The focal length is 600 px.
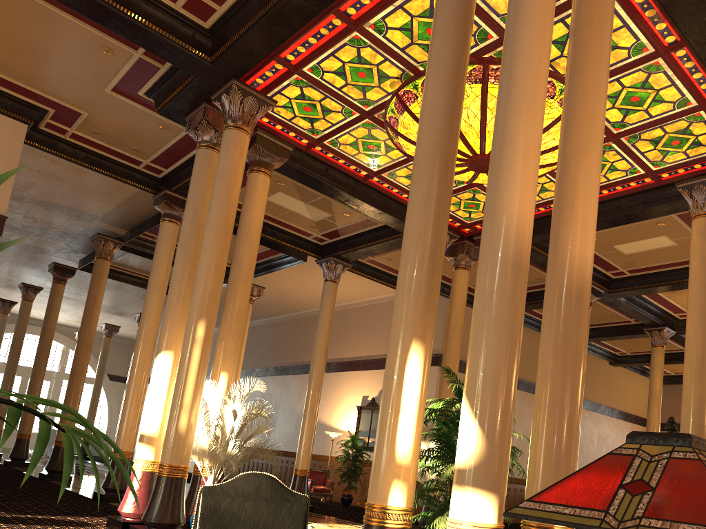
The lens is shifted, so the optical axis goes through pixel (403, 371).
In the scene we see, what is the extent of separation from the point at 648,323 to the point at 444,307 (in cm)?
563

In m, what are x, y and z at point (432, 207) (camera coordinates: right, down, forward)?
(0.24, -1.28, 4.68)

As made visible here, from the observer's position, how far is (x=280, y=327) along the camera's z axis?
2249 cm

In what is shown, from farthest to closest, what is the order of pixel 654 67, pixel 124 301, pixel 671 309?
1. pixel 124 301
2. pixel 671 309
3. pixel 654 67

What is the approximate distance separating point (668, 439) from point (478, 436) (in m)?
3.02

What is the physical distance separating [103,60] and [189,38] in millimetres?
1747

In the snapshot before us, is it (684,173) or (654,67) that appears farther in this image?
(684,173)

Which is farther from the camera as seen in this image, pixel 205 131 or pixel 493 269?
pixel 205 131

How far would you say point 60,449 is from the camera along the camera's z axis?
45.3 feet

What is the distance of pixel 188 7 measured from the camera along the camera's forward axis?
7.02 metres

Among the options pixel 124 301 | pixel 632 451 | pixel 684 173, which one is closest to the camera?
pixel 632 451

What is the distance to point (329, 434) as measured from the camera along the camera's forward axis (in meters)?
17.4

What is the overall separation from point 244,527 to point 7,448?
29.9m

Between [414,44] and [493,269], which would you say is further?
[414,44]

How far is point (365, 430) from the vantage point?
57.6 ft

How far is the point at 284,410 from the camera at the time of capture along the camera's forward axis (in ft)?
69.2

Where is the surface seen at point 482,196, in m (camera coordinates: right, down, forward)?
(1.44, -3.16, 10.83)

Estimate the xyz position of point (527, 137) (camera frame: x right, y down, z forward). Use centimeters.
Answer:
(85, -161, 413)

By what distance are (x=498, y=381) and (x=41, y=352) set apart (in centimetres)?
1727

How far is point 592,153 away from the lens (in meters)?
4.73

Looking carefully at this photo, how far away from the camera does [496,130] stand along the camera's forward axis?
13.9ft

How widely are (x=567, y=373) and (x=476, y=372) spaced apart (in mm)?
913

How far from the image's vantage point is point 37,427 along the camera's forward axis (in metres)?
29.6
